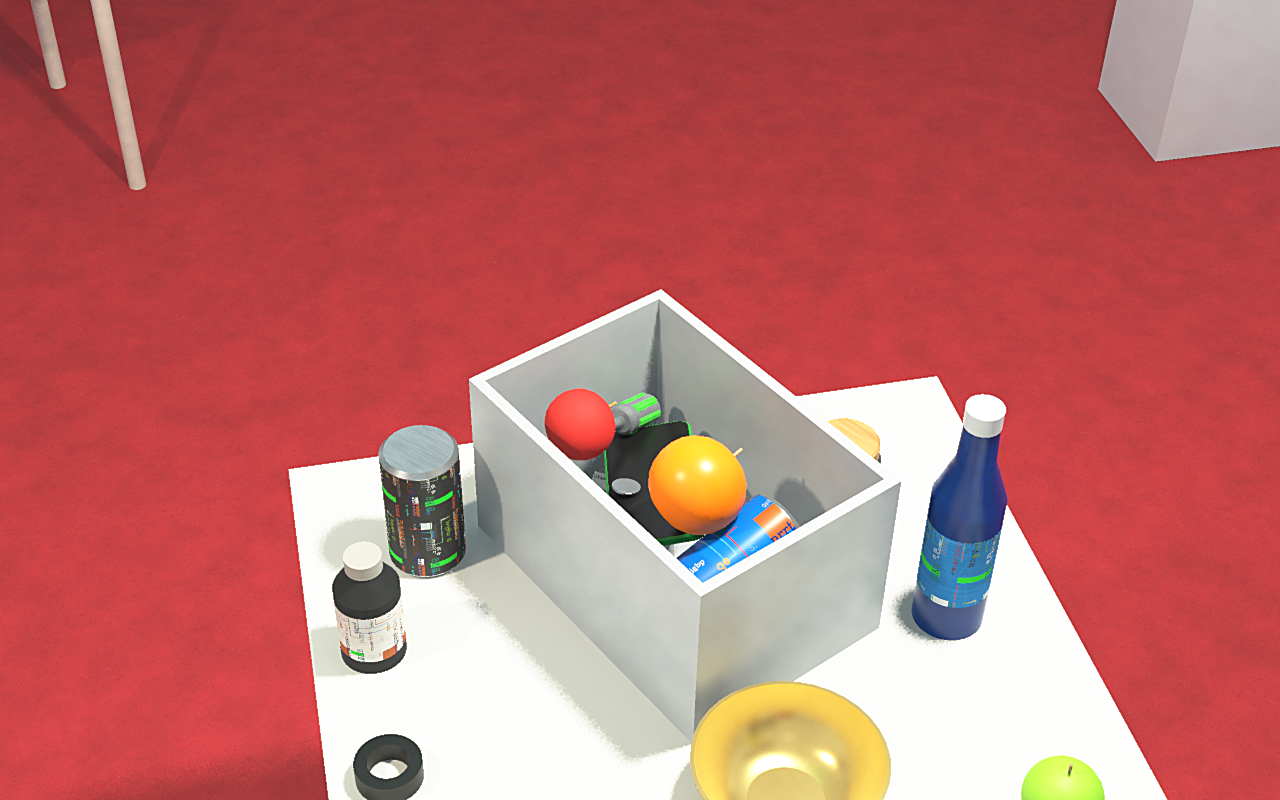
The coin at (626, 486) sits 149 centimetres from the camera.
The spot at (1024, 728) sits 142 centimetres from the camera.
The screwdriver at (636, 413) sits 155 centimetres from the camera.
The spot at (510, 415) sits 144 centimetres from the camera.
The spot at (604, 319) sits 153 centimetres from the camera.
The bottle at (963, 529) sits 141 centimetres from the camera.
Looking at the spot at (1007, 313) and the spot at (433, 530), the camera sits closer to the spot at (433, 530).
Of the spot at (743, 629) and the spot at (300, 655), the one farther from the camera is the spot at (300, 655).
